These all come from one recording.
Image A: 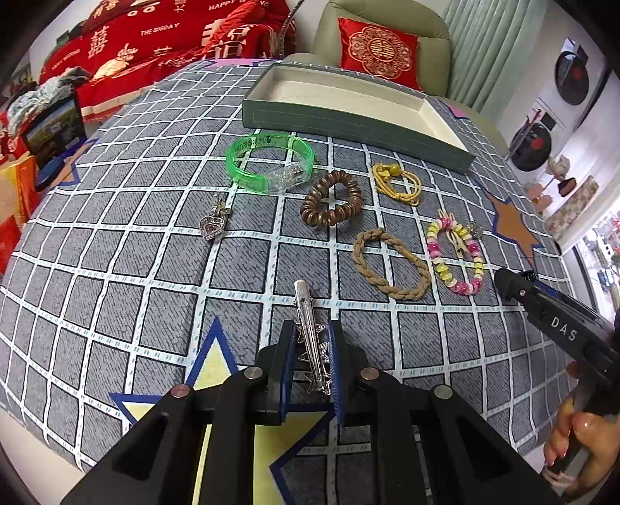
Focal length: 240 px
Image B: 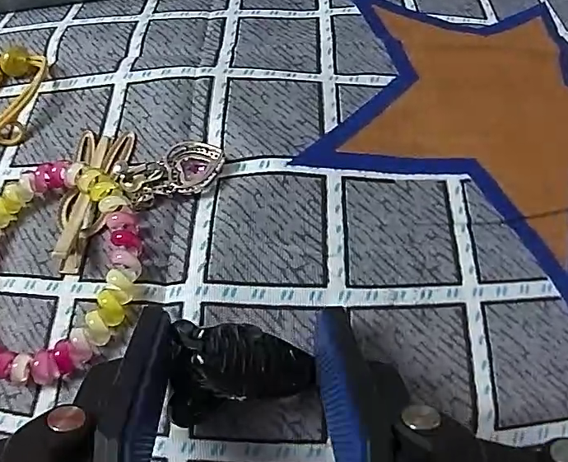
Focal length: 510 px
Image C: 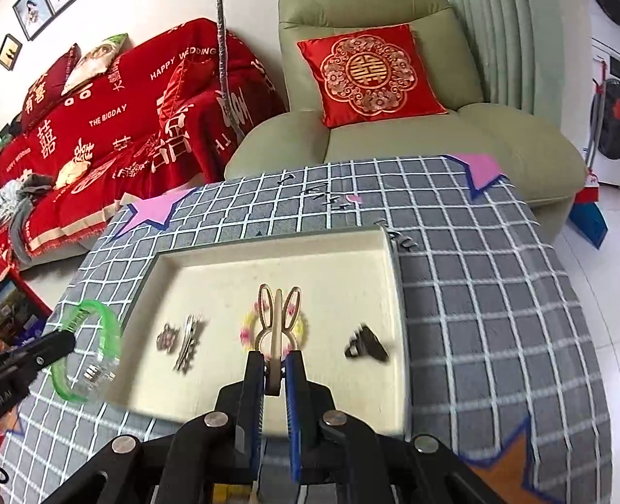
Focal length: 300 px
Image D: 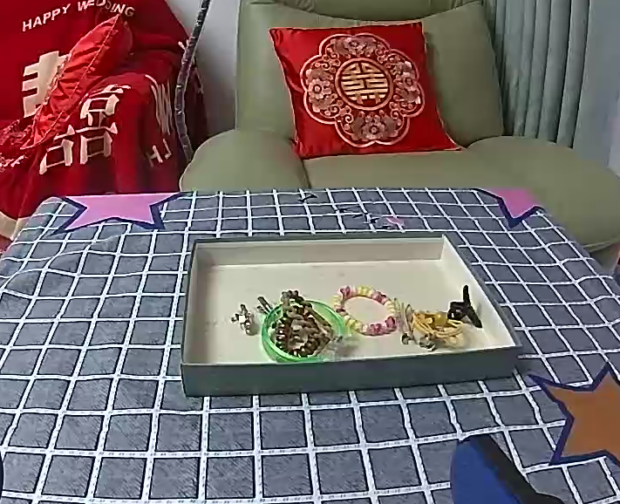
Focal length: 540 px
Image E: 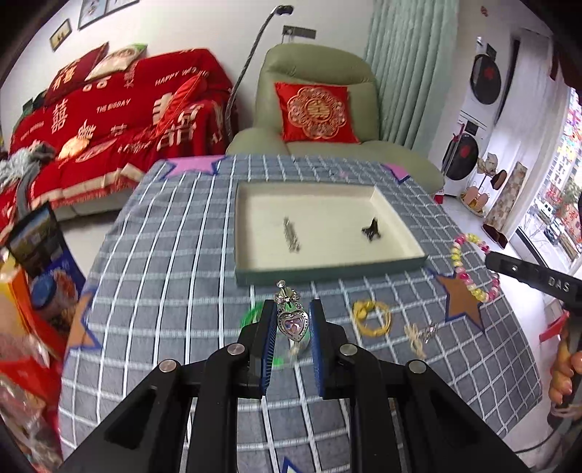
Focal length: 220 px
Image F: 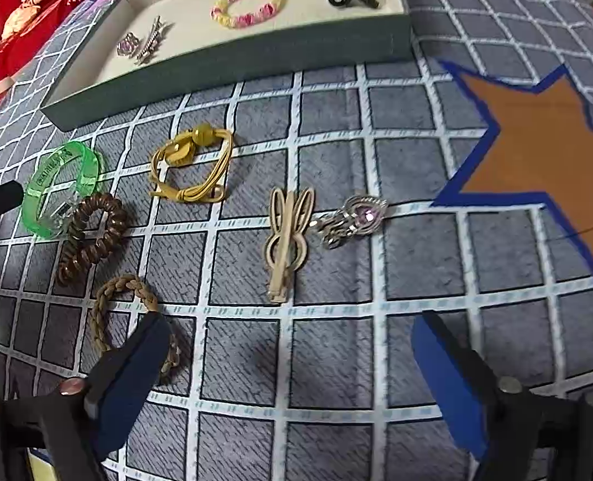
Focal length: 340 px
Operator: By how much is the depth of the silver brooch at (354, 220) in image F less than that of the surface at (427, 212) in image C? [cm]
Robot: 22.5cm
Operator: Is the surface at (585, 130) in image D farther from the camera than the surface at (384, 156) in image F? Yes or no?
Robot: yes
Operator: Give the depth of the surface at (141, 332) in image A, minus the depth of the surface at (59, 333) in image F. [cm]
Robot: -5.0cm
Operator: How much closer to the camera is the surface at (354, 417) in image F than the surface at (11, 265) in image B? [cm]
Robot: 2.6cm
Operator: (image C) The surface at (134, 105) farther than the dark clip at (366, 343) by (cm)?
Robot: 104.9cm
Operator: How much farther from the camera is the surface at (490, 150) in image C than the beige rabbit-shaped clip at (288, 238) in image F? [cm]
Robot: 48.6cm
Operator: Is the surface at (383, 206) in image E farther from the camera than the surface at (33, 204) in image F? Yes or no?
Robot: yes
